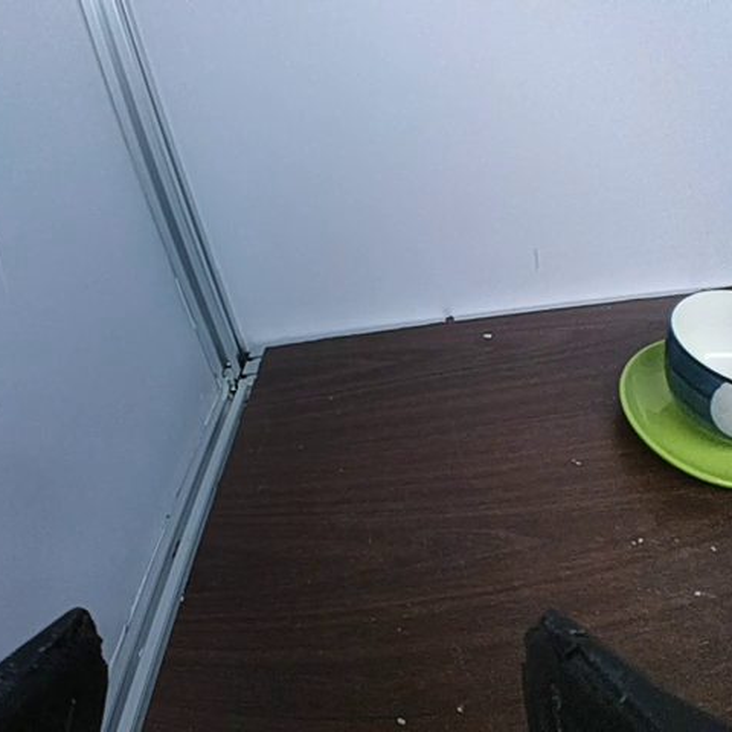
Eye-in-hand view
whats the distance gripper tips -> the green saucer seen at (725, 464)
about 27.7 cm
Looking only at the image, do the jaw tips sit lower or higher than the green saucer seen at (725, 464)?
lower
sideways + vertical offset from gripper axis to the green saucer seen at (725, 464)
right by 24.1 cm, down by 5.2 cm
